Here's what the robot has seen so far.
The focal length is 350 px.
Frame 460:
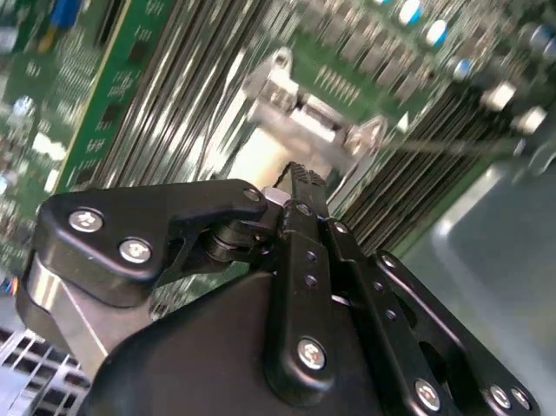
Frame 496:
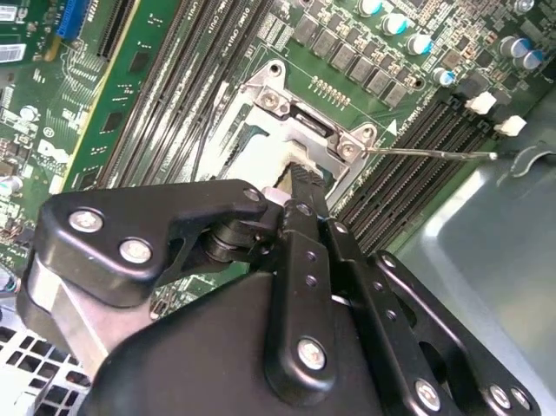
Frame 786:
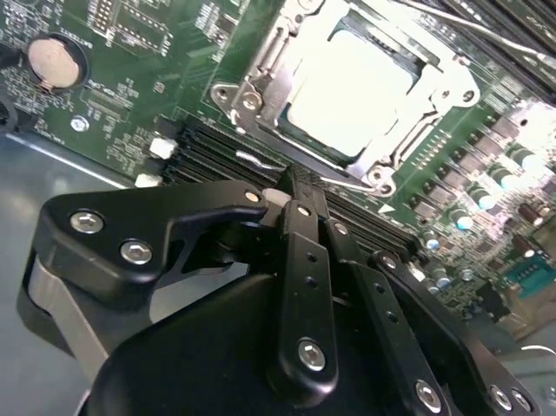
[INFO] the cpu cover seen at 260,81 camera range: 0.15 m
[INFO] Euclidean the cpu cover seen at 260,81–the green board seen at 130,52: 0.06 m
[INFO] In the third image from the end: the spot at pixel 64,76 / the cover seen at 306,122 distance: 0.11 m
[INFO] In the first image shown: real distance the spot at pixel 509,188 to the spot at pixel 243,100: 0.14 m
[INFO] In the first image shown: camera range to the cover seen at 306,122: 0.16 m
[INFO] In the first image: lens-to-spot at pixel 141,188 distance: 0.09 m
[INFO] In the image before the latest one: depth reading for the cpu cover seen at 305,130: 0.17 m
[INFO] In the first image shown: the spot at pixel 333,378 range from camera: 0.06 m
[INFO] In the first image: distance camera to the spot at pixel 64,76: 0.16 m
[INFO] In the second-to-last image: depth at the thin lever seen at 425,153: 0.18 m
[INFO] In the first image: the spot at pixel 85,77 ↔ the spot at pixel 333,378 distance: 0.16 m
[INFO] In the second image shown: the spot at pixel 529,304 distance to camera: 0.13 m
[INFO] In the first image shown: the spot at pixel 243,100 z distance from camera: 0.16 m
